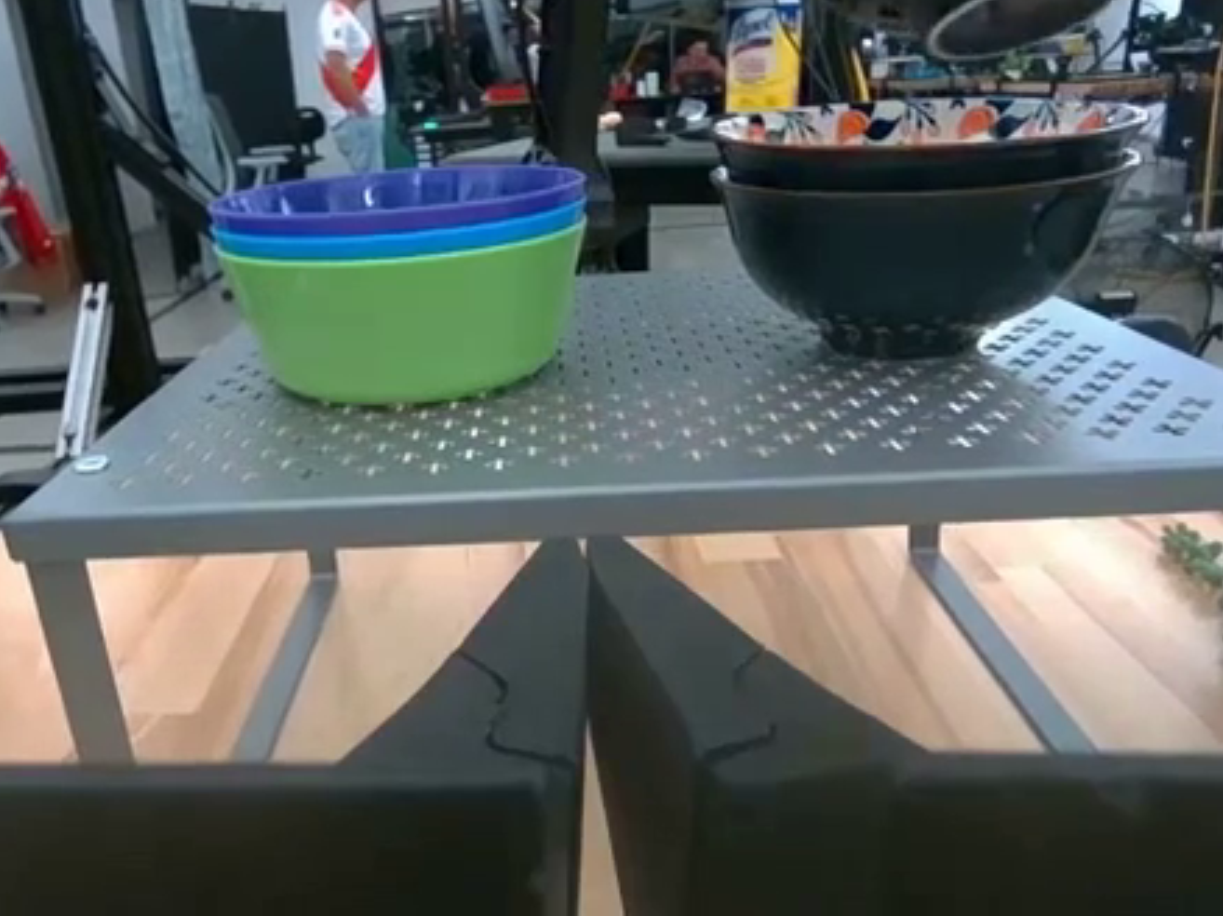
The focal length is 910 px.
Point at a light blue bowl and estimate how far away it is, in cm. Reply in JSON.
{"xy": [473, 235], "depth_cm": 24.1}
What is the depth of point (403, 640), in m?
0.42
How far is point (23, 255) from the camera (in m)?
4.70
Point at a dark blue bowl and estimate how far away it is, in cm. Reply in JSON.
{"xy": [275, 216], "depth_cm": 24.3}
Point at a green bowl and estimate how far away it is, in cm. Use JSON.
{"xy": [425, 328], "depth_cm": 24.9}
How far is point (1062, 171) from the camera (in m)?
0.22
